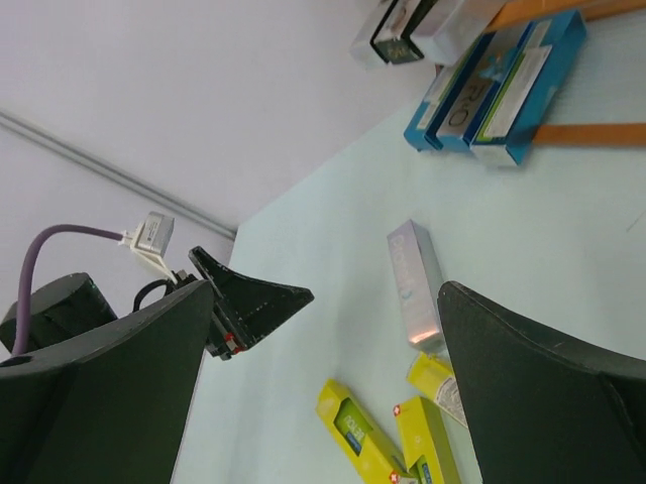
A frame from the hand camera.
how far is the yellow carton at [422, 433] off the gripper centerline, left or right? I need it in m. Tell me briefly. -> Something like 0.093 m right.
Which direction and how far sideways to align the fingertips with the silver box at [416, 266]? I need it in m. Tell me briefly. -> Probably 0.108 m right.
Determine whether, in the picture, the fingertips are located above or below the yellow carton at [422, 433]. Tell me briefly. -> The fingertips appear above the yellow carton at [422, 433] in the picture.
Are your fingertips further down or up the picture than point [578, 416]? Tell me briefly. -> In the picture, the fingertips appear further up.
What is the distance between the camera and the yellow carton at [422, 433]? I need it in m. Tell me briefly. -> Somewhere near 0.378 m.
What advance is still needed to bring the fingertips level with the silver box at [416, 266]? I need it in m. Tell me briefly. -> Close to 0.197 m.
